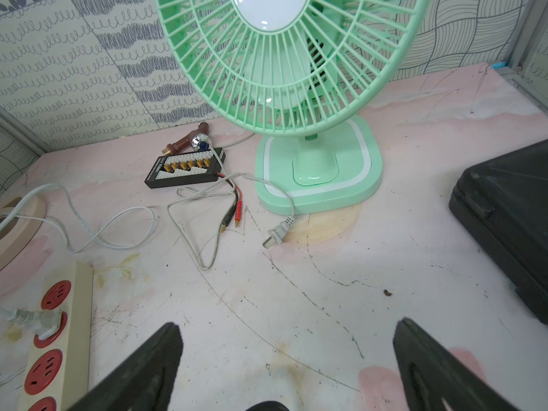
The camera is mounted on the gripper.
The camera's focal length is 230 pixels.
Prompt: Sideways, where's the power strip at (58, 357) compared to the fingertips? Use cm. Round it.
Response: Left by 25 cm

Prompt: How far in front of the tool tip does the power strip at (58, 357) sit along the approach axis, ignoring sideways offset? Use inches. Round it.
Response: 3 in

